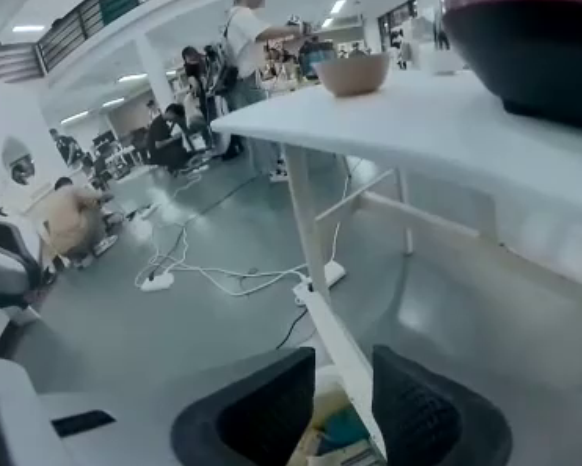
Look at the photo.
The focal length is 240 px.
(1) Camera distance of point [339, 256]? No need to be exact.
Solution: 110 centimetres.
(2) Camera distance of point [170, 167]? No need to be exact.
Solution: 358 centimetres.
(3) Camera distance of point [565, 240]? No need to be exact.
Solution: 64 centimetres.
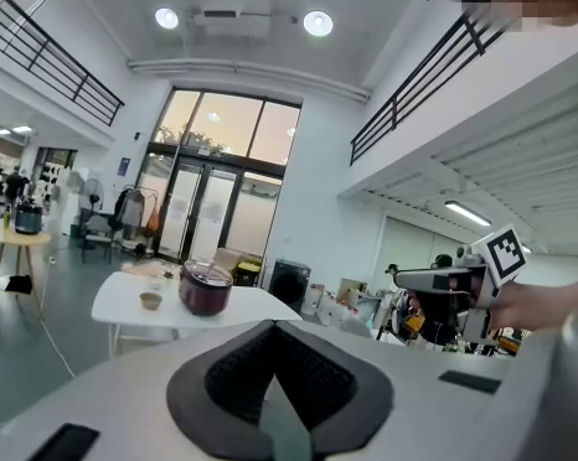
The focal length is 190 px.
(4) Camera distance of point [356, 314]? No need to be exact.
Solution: 297 centimetres.
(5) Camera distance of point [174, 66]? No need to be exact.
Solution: 316 centimetres.
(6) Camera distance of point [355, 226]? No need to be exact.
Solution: 389 centimetres.
